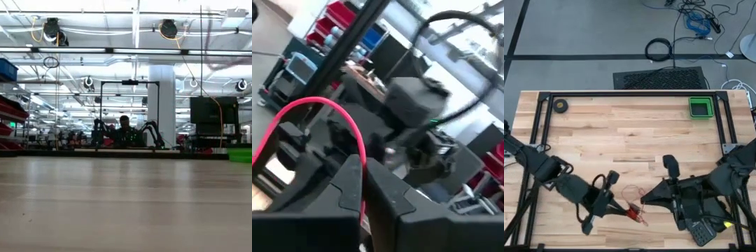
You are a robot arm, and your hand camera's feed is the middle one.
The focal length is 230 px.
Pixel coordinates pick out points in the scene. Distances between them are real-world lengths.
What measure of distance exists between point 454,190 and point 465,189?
0.560ft

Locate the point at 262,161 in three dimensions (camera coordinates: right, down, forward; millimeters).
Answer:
(-325, 100, 597)

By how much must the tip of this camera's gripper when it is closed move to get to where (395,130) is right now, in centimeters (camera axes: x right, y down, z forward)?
(2.6, -1.4, 15.8)

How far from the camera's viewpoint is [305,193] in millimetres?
204

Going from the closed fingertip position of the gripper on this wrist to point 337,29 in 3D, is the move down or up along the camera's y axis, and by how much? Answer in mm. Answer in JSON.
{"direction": "up", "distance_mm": 1014}

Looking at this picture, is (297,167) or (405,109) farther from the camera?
(405,109)

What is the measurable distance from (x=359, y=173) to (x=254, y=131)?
2255 mm

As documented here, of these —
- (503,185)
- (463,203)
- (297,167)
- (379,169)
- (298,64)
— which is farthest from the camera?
(503,185)

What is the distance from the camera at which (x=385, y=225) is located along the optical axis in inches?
2.80

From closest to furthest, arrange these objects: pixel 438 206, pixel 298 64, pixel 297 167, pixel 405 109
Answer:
pixel 438 206
pixel 297 167
pixel 405 109
pixel 298 64

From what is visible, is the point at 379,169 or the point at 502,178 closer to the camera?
the point at 379,169

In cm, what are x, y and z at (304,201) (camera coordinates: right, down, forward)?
(-6.6, 6.8, 19.5)

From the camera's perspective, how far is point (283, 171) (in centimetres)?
74.5

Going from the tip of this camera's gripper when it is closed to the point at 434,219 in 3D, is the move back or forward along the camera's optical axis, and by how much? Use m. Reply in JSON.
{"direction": "back", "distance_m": 0.064}

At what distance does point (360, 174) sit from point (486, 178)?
3.920 meters

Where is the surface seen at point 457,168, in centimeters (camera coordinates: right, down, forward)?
(97.1, 52.9, 301.3)

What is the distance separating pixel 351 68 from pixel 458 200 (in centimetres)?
216.0

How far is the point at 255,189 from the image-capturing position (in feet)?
1.987

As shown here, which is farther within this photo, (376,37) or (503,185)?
(503,185)

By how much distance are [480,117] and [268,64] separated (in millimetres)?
4328

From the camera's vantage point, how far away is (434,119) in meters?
0.264

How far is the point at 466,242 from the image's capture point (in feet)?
0.128

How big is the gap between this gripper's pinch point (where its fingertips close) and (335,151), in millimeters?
135

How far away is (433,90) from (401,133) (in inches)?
2.40

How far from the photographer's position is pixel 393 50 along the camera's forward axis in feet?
11.741

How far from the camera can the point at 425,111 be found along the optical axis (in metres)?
0.244

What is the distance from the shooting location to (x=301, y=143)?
0.827 ft
